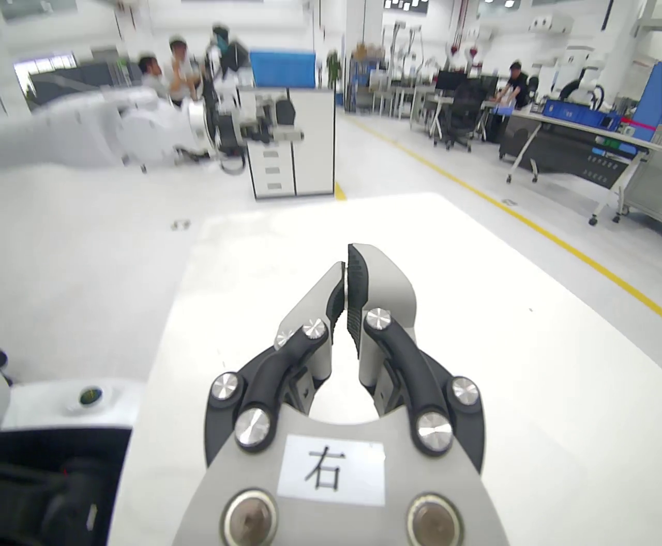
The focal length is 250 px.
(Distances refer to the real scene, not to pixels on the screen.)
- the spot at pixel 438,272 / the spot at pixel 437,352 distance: 0.16 m
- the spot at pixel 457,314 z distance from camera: 0.33 m
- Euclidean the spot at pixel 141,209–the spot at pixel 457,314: 2.87 m
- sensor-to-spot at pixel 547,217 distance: 2.21 m
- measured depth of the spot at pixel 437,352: 0.29 m
